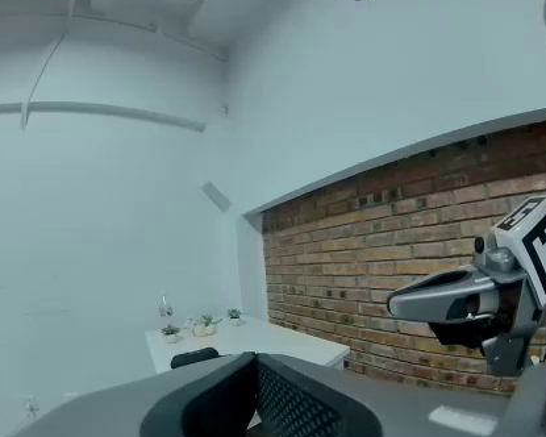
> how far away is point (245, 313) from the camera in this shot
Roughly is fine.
Approximately 1109 mm
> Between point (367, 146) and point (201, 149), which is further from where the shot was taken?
Point (201, 149)
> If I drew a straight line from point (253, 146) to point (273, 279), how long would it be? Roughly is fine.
Approximately 822 mm
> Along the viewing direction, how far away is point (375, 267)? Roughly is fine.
Approximately 749 mm
